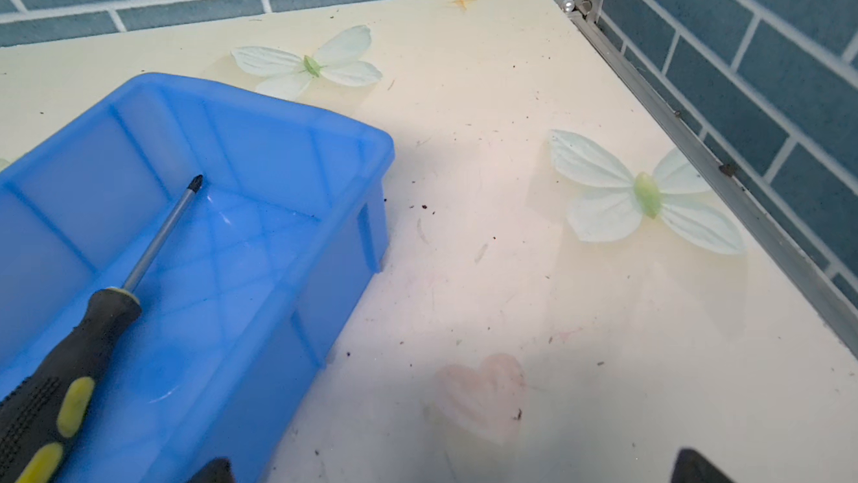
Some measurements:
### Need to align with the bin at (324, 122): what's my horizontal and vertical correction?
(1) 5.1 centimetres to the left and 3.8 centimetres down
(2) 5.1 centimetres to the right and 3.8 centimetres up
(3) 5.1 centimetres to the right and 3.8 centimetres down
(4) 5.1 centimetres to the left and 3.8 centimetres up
4

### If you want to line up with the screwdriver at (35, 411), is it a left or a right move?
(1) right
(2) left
2

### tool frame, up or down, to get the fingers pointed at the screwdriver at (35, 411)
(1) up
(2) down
2

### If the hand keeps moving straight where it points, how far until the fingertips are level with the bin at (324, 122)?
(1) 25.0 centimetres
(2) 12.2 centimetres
2

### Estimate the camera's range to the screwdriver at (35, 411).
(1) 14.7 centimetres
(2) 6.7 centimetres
1

